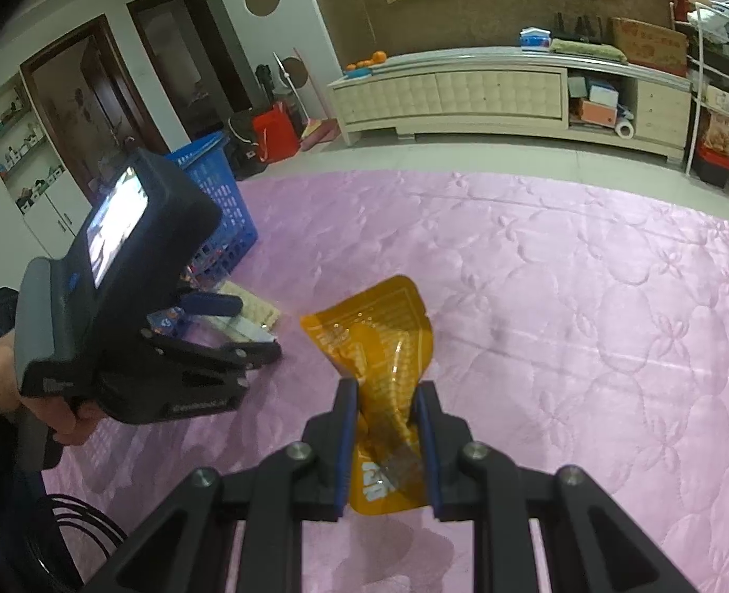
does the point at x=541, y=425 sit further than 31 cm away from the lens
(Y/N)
N
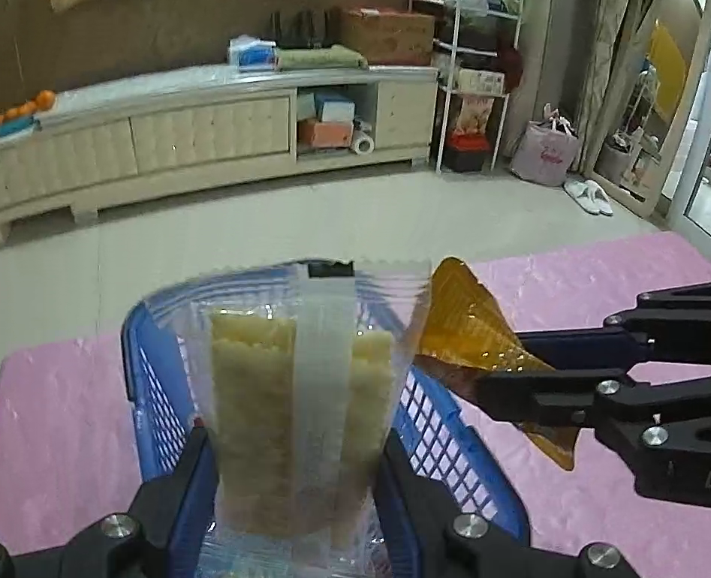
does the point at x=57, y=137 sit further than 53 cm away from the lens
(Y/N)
Y
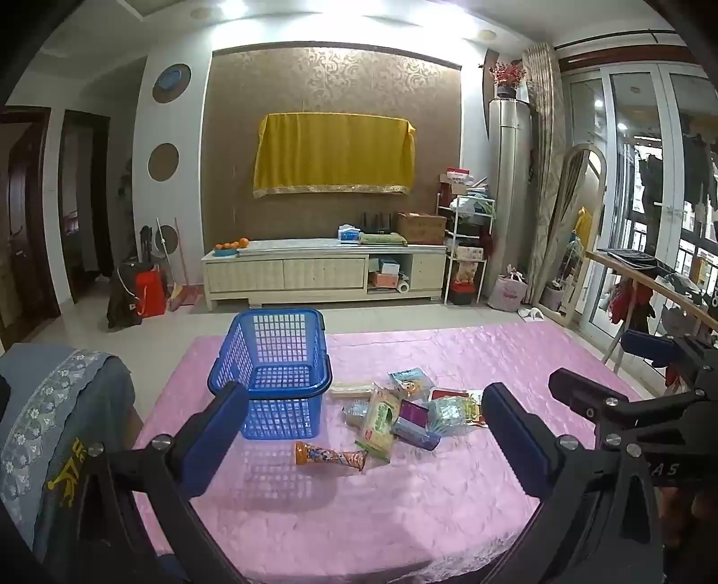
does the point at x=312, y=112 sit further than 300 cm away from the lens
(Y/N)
N
